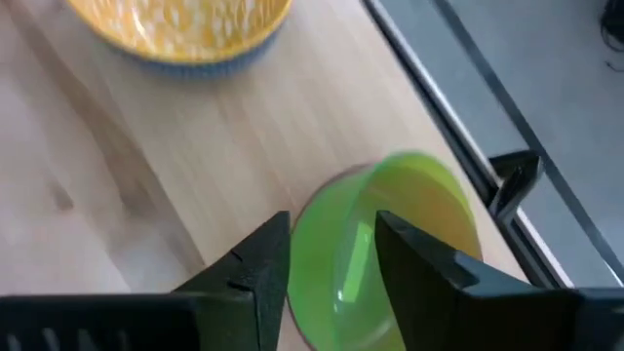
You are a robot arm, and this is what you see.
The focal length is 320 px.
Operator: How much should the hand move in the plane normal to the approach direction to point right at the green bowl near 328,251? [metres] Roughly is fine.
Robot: Shift it 0.00 metres left and 0.03 metres down.
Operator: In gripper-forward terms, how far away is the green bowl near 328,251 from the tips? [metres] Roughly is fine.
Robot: Roughly 0.03 metres.
